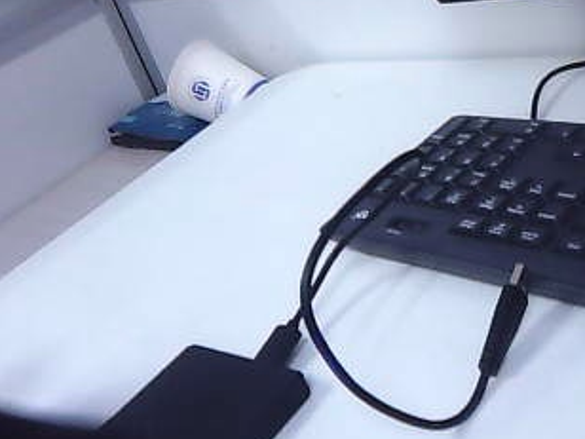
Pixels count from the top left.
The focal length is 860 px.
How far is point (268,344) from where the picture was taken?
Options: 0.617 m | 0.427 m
0.427 m

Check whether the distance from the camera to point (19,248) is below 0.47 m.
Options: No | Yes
No

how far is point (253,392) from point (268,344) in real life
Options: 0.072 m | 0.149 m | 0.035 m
0.035 m

